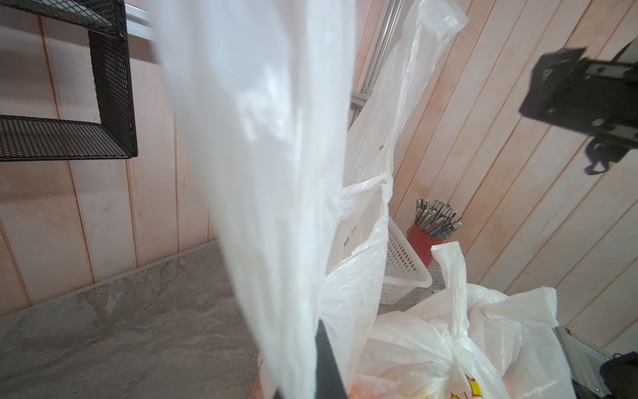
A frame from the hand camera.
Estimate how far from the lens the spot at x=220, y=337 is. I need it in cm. Looks like 35.2 cm.
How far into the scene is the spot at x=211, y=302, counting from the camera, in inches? That's 15.6 in.
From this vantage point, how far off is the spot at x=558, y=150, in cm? Close to 56.8 cm.
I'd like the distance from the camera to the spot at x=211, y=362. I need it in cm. It's about 32.2 cm away.
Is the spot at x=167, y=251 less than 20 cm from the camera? no
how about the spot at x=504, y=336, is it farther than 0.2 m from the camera yes
